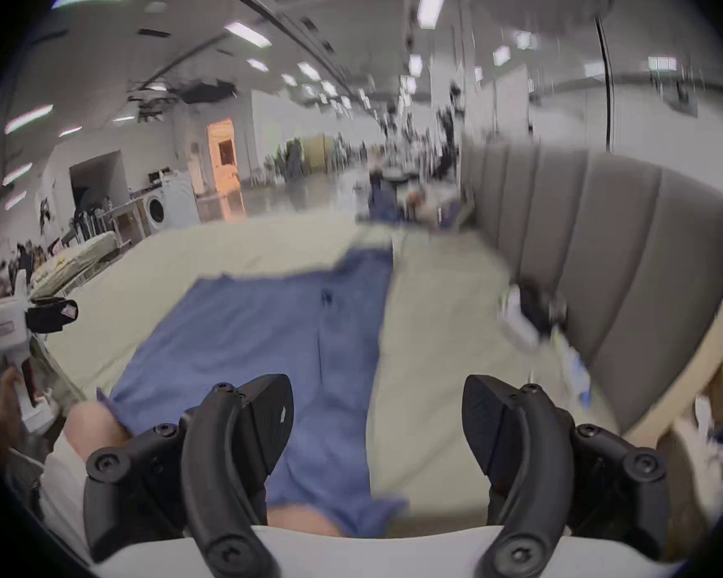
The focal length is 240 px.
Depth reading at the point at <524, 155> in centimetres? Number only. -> 43.3
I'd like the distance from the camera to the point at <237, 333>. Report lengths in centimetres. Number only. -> 41.7
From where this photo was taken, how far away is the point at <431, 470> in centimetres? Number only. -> 21.7
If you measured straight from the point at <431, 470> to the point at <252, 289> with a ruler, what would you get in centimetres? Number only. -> 52.5
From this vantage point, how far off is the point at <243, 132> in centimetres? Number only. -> 552.0
